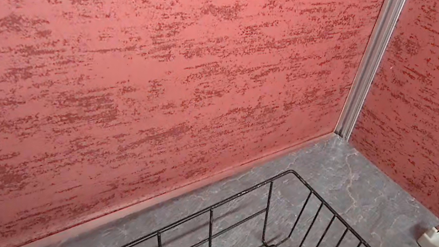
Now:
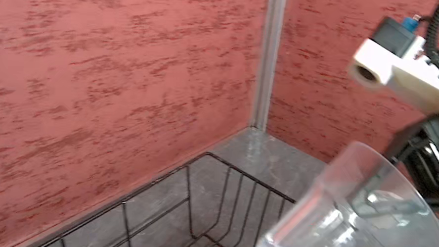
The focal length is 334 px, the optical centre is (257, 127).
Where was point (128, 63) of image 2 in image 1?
[234, 68]
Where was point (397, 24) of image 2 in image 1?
moved
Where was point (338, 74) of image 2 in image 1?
out of view
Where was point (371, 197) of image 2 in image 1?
moved
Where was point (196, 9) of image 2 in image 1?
[305, 20]
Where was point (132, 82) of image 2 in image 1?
[233, 86]
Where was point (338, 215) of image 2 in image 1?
moved
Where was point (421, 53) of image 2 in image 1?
moved
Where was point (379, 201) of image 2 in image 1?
moved
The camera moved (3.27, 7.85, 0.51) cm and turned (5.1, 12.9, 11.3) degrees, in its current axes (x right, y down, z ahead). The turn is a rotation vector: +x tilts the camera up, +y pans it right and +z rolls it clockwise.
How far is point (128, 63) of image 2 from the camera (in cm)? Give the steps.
In image 1: (234, 68)
Lens distortion: small
Without the rotation = (234, 68) rotated by (-5.1, -12.9, -11.3) degrees = (148, 110)
Shift in y = 110 − 63 = 47 px
Pixels from centre = 110 − 127 = -17 px
Depth = (focal length × move down − pixels from centre × move ahead) ÷ shift = (334 × 7.85 − (-17) × 0.51) ÷ 47 = (2621.9 − (-8.67)) ÷ 47 = 2630.57 ÷ 47 = 56.0 cm
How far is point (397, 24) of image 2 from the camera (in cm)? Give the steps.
In image 1: it moved, so can't triangulate
Estimated depth ≈ 26.0 cm
